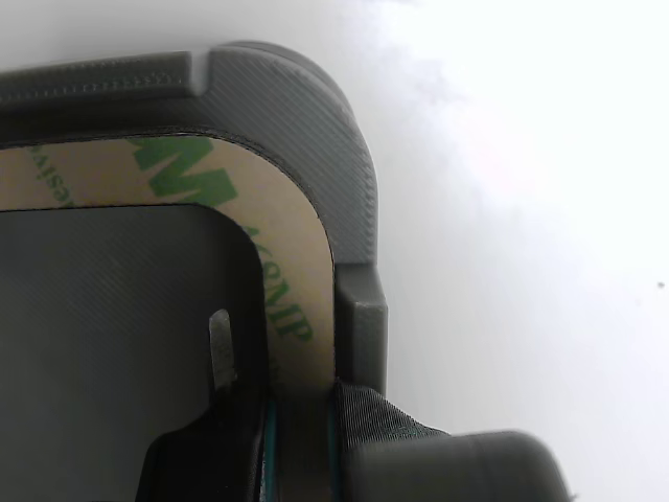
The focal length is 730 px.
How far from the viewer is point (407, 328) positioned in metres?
0.208

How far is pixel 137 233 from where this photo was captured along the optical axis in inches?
5.50

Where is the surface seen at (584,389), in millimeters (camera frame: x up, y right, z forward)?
(-39, 77, 219)

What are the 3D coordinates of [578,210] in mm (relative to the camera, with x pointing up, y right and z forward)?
(17, 67, 199)

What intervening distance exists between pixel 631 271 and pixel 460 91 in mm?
77

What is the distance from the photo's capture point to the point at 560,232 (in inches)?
7.92

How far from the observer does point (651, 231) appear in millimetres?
202

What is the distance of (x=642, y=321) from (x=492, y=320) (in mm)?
52

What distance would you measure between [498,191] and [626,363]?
0.244 ft

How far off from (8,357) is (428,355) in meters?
0.120

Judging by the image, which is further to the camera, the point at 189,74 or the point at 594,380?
the point at 594,380

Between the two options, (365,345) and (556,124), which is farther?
(556,124)

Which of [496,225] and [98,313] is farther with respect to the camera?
[496,225]

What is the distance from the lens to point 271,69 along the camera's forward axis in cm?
13.1

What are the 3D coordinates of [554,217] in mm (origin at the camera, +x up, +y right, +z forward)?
(15, 60, 199)

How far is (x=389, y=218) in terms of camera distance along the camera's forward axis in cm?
19.7

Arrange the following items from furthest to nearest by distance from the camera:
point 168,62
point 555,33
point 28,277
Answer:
point 555,33, point 28,277, point 168,62

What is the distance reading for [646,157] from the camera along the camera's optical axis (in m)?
0.195

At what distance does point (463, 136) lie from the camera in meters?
0.191

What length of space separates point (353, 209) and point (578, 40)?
9.3 cm

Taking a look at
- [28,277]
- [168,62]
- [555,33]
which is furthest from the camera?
[555,33]

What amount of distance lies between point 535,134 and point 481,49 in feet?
0.093

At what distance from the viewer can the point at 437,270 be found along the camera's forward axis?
203 millimetres
